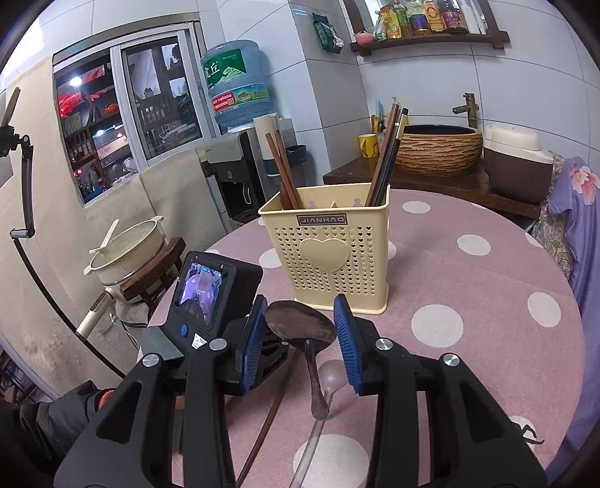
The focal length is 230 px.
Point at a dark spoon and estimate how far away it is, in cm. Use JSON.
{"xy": [300, 326], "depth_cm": 11.6}
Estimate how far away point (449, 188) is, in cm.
55.9
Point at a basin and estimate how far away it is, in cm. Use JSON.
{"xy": [438, 149], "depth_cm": 56.2}
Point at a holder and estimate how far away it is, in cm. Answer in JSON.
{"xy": [330, 258], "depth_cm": 26.1}
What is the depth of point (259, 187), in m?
0.900
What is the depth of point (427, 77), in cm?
72.7
